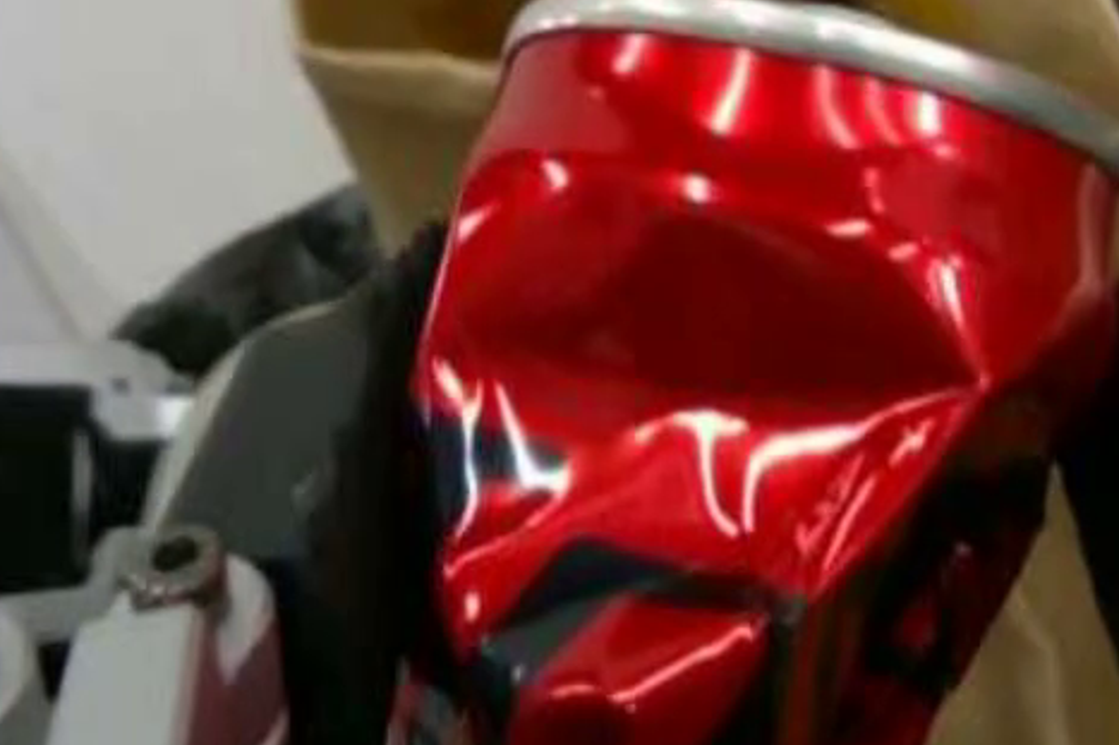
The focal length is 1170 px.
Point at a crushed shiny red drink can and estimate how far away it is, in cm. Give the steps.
Position in the image: (767, 336)
Endpoints: (440, 527), (1016, 572)
Size in pixels = sqrt((1016 - 440)^2 + (572 - 527)^2) = 578 px
Physical size ≈ 5.3 cm
Distance = focal length * physical size / size in pixels = 1170 * 5.3 / 578 = 10.7 cm
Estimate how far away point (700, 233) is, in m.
0.100
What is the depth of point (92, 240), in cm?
89.2
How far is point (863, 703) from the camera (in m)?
0.103
